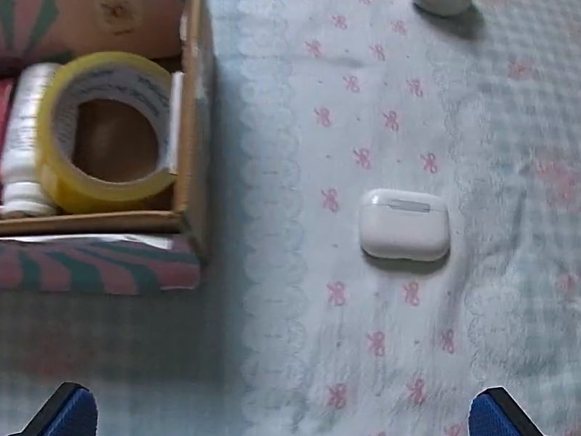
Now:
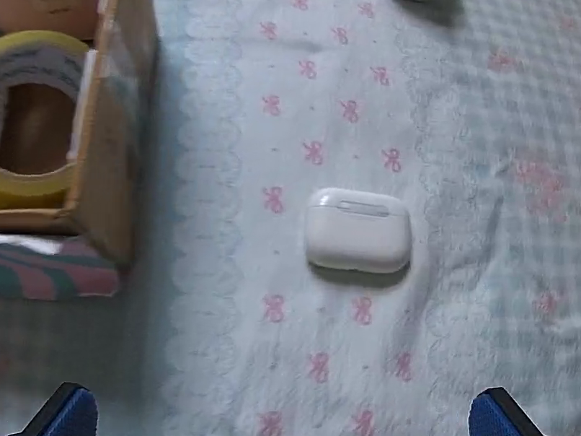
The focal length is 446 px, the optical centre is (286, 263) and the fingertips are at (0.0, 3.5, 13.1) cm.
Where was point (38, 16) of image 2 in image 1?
[103, 37]
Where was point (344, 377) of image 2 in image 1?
[398, 352]
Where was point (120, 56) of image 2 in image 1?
[202, 78]
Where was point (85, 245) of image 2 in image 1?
[184, 242]
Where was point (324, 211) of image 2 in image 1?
[376, 209]
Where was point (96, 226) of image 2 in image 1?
[196, 225]
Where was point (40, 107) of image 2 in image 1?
[108, 121]
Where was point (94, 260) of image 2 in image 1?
[185, 255]
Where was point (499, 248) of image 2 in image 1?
[524, 237]
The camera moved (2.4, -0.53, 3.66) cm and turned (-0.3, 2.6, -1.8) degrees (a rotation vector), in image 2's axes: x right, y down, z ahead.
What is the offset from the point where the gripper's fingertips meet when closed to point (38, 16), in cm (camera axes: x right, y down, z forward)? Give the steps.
Same point in image 1: (103, 37)
Lens distortion: too large to triangulate
Depth ~ 22.1 cm
Right of the camera ~ -15.9 cm
Down from the camera ~ -15.8 cm
From the fingertips = (right, down, depth) - fingertips = (-15.9, -15.8, 22.1) - (0.0, 3.5, 13.1) = (-15.9, -19.3, 9.0) cm
Between the fingers? no
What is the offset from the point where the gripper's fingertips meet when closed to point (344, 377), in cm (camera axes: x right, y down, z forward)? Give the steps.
Same point in image 1: (398, 352)
Lens distortion: too large to triangulate
Depth ~ 22.5 cm
Right of the camera ~ 3.0 cm
Down from the camera ~ 6.0 cm
From the fingertips = (right, down, depth) - fingertips = (3.0, 6.0, 22.5) - (0.0, 3.5, 13.1) = (3.0, 2.5, 9.4) cm
Between the fingers? no
